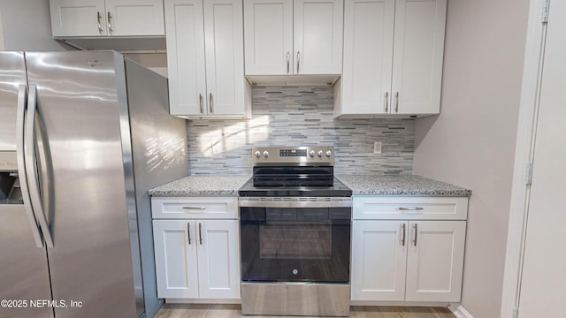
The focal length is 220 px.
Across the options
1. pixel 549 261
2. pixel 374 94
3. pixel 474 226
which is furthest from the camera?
pixel 374 94

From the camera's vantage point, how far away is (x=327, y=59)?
172 cm

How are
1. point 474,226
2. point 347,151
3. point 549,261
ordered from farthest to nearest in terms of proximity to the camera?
point 347,151
point 474,226
point 549,261

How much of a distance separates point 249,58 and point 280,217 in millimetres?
1218

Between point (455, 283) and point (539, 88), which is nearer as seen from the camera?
point (539, 88)

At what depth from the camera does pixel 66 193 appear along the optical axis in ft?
4.28

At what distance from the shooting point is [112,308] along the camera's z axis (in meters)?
1.39

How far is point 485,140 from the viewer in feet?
4.40

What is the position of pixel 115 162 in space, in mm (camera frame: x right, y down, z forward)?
(-970, 18, 1294)

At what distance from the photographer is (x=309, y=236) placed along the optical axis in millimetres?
1534

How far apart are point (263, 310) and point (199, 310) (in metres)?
0.50

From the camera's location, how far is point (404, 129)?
2.12 metres

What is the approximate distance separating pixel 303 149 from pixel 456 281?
1.43 m

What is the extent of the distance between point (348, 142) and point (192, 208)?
1.47 m

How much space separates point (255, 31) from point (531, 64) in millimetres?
1623

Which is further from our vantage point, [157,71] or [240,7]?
[157,71]

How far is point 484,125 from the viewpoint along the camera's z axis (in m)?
1.35

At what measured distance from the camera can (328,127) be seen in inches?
83.6

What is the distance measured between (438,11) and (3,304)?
11.6ft

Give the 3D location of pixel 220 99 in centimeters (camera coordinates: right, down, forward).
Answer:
(-49, -47, 177)

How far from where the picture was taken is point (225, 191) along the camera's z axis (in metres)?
1.55

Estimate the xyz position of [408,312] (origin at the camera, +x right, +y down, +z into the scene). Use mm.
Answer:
(924, 1133, 1651)

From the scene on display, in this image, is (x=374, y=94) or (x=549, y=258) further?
(x=374, y=94)
